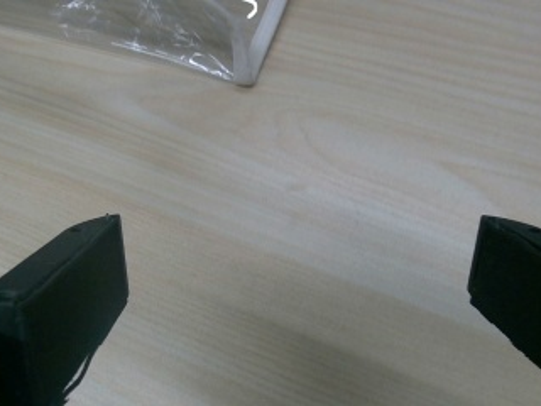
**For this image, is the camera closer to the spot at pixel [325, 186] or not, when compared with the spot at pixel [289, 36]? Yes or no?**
Yes.

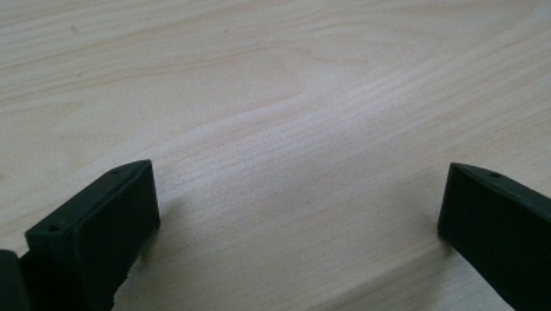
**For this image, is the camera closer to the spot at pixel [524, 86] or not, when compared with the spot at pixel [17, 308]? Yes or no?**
No.

